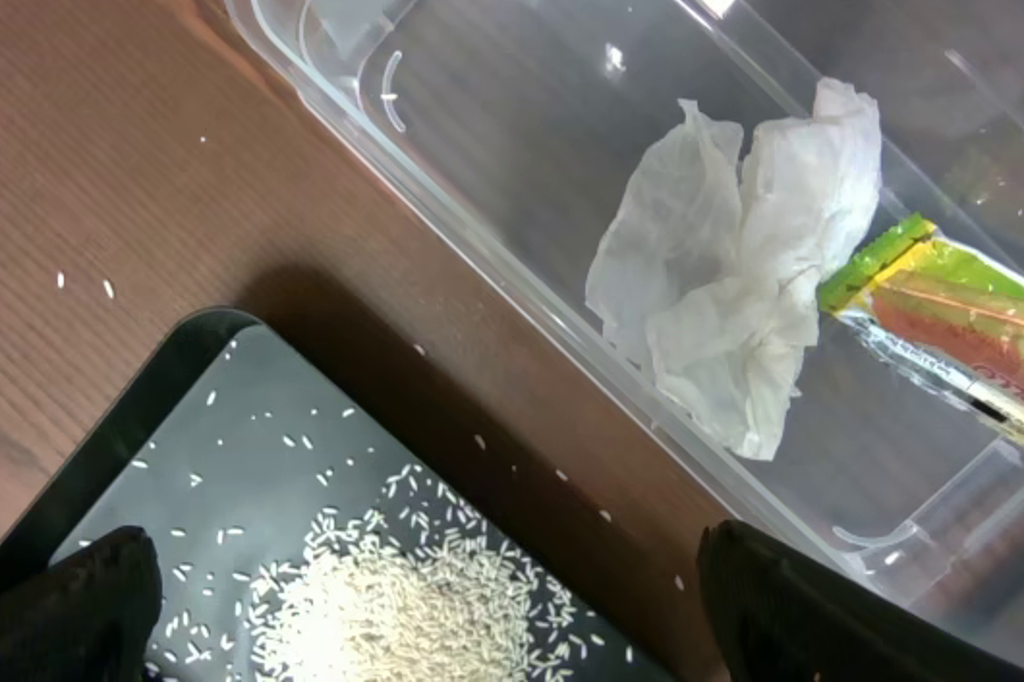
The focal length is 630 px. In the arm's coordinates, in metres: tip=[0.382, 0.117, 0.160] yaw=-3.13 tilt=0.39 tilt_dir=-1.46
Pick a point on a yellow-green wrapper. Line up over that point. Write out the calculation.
Yellow-green wrapper: at (941, 317)
Going straight down, the gripper lands at: (436, 388)
Gap right in the picture ≈ 0.185 m
Gap up in the picture ≈ 0.034 m
Picture right, in the arm's axes = (cos(yaw), sin(yaw)) = (cos(-3.13), sin(-3.13)) = (-1.000, -0.012)
Picture up, in the arm's axes = (-sin(yaw), cos(yaw)) = (0.012, -1.000)
Move = gap right × picture right + gap up × picture up = 0.185 × (-1.000, -0.012) + 0.034 × (0.012, -1.000) = (-0.185, -0.036) m
New position = tip + move = (0.382, 0.117) + (-0.185, -0.036) = (0.197, 0.081) m
Distance to move = √((-0.185)² + (-0.036)²) = 0.188 m
Lined up before the move (within 0.02 m)? 0.188 ≥ 0.02, so no
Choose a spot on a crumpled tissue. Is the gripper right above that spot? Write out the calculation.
Crumpled tissue: at (729, 277)
Going straight down, the gripper lands at: (436, 388)
Gap right in the picture ≈ 0.106 m
Gap up in the picture ≈ 0.047 m
Picture right, in the arm's axes = (cos(yaw), sin(yaw)) = (cos(-3.13), sin(-3.13)) = (-1.000, -0.012)
Picture up, in the arm's axes = (-sin(yaw), cos(yaw)) = (0.012, -1.000)
Move = gap right × picture right + gap up × picture up = 0.106 × (-1.000, -0.012) + 0.047 × (0.012, -1.000) = (-0.105, -0.048) m
New position = tip + move = (0.382, 0.117) + (-0.105, -0.048) = (0.277, 0.069) m
Distance to move = √((-0.105)² + (-0.048)²) = 0.115 m
Lined up (within 0.02 m)? 0.115 ≥ 0.02, so no
